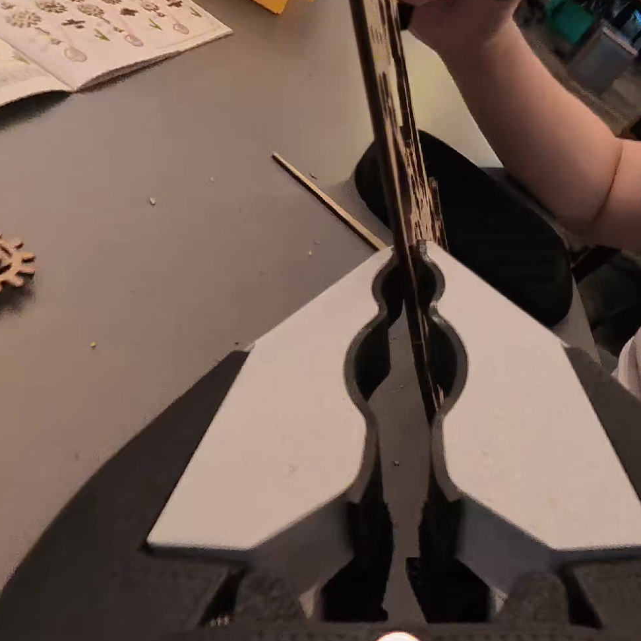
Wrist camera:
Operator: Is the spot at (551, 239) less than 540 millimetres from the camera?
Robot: yes
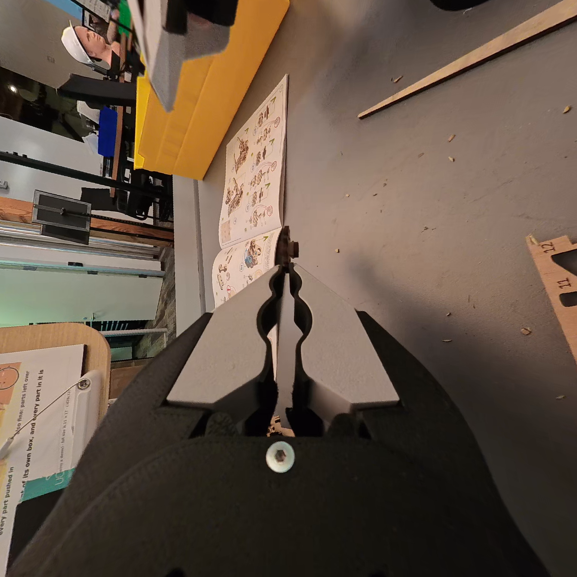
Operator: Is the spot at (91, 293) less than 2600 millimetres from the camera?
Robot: no
